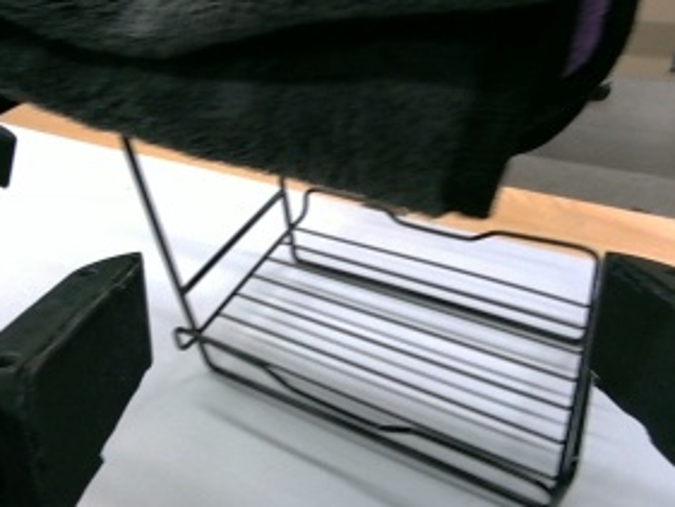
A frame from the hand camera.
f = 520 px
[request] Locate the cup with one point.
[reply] No cup in view, so I can't say.
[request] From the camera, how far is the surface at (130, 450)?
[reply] 27.7 cm
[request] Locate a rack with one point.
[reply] (414, 361)
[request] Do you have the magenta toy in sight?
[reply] No
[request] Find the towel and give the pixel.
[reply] (272, 61)
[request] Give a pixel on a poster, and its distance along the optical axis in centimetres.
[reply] I don't see the poster anywhere in the frame.
